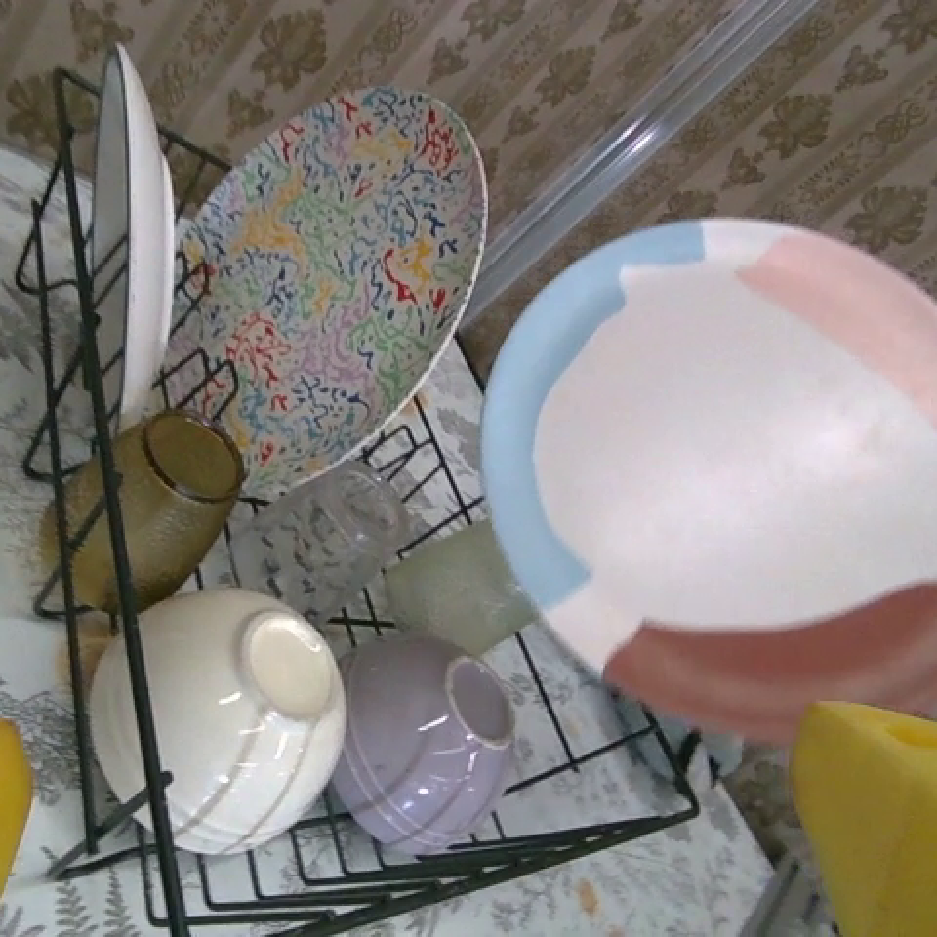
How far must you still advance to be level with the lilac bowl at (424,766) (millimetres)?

Something like 193 millimetres.

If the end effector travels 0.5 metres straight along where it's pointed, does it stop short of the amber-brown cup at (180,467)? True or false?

false

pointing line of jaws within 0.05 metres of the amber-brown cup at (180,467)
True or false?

false

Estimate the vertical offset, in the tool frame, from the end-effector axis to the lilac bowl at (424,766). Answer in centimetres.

Move 21.2 centimetres down.

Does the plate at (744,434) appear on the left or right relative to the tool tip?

I'm going with right.

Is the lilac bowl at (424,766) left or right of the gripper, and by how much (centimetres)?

Probably 1.4 centimetres right.

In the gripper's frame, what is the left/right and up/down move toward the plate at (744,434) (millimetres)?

It's 168 millimetres right and 72 millimetres down in the gripper's frame.

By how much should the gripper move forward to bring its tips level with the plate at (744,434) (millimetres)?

266 millimetres.

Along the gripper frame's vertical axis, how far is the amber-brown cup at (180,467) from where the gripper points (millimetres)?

Move 65 millimetres down.

